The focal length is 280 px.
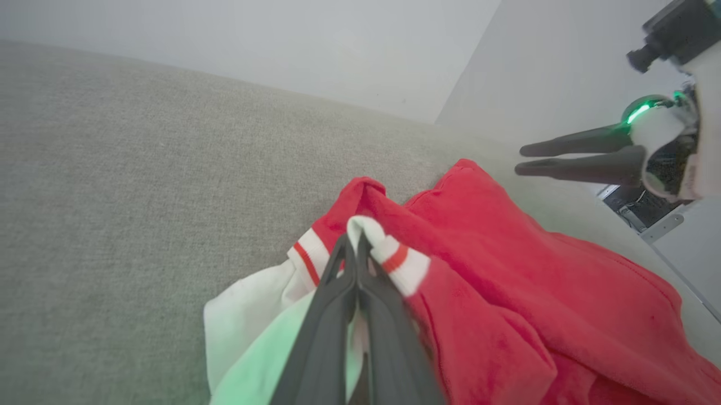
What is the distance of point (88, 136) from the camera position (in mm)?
173

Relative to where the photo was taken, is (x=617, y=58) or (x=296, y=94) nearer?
(x=296, y=94)

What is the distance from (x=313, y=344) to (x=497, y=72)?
0.744 metres

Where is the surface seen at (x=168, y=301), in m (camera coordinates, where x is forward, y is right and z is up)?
(0.126, -0.088, -0.050)

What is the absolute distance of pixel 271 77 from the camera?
0.511m

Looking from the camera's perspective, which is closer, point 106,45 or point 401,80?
point 106,45

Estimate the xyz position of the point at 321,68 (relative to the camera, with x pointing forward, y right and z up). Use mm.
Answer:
(523, -71, 233)

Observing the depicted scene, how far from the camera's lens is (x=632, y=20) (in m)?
0.634

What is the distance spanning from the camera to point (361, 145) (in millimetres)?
275

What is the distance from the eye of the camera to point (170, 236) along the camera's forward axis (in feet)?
0.478

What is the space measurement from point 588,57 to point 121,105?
0.940m

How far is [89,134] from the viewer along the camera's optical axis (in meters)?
0.175

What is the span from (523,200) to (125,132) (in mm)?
369

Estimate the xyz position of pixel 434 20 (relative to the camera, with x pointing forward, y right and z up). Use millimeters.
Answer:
(510, 137, 318)

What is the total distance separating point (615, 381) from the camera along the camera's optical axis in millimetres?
154

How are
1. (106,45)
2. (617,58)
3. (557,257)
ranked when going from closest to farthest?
(557,257), (106,45), (617,58)

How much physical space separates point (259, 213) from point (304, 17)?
1.358ft

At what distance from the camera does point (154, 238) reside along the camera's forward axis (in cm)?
14.2

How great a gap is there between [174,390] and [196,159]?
136 millimetres

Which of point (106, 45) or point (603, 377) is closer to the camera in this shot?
point (603, 377)

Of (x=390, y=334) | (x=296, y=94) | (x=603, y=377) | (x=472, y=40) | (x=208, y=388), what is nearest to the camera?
(x=390, y=334)

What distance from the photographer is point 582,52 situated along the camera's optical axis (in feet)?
2.208

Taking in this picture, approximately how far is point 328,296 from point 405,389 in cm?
2.8
